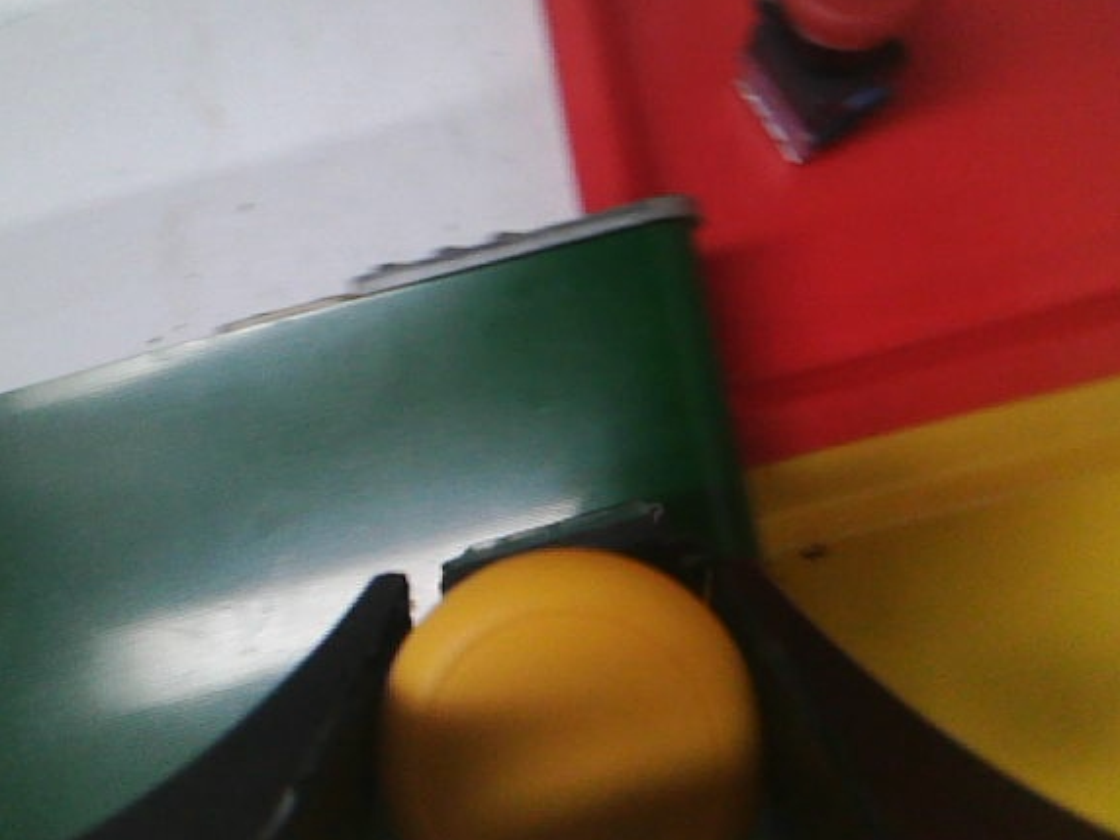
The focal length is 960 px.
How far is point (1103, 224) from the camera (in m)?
0.274
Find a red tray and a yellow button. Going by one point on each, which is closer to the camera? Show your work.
Red tray: at (983, 253), depth ~ 27.6 cm
Yellow button: at (570, 725), depth ~ 8.4 cm
Depths: 8.4 < 27.6
Answer: yellow button
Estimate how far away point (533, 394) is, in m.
0.215
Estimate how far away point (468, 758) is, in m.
0.083
